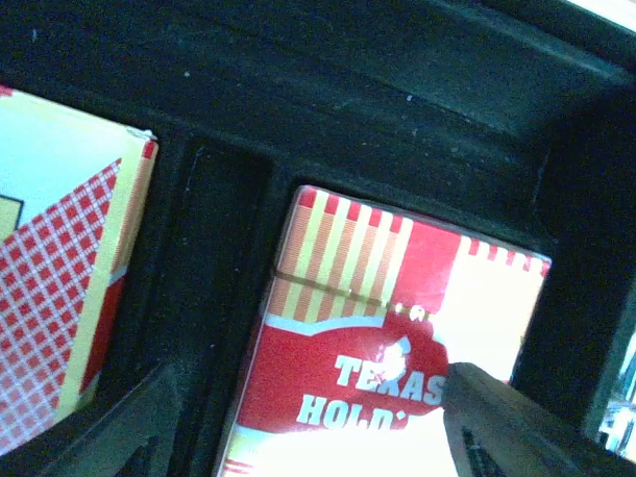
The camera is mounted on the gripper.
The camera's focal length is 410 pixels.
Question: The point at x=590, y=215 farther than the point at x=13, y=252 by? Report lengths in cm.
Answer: Approximately 2.7 centimeters.

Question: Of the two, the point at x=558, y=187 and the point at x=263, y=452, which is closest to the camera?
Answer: The point at x=263, y=452.

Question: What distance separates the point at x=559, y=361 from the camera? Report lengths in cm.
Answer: Approximately 10.0 centimeters.

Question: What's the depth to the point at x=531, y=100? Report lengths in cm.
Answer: Approximately 10.5 centimeters.

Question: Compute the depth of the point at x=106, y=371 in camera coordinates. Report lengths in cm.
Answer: Approximately 9.0 centimeters.

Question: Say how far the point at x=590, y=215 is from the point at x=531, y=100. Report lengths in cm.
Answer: Approximately 3.2 centimeters.

